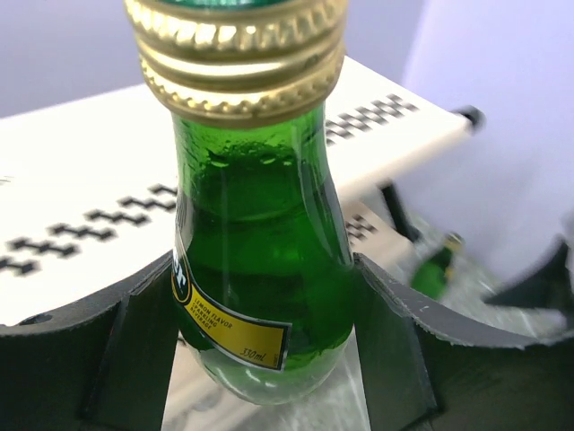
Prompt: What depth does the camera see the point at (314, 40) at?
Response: 3in

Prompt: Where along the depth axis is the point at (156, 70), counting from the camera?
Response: 3in

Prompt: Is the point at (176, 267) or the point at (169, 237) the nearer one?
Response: the point at (176, 267)

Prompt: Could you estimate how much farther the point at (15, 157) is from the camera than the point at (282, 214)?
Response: 8in

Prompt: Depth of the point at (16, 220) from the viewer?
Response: 10in

